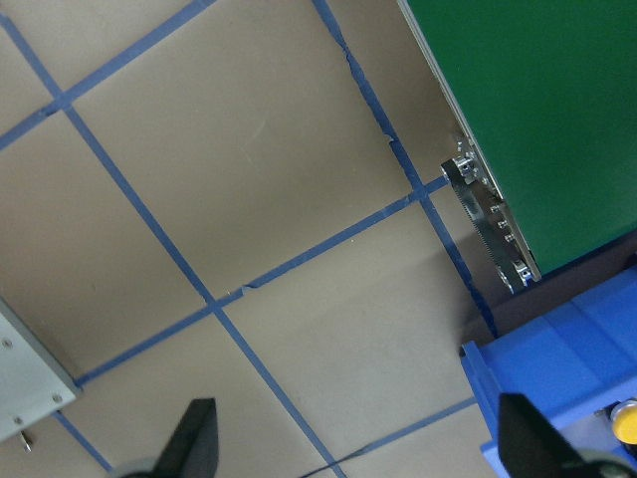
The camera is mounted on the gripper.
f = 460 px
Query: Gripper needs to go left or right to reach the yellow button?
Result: Right
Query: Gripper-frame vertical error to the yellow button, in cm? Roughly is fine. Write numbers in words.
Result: Down fourteen centimetres
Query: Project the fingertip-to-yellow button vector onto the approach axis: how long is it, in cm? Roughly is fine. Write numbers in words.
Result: Twenty-six centimetres
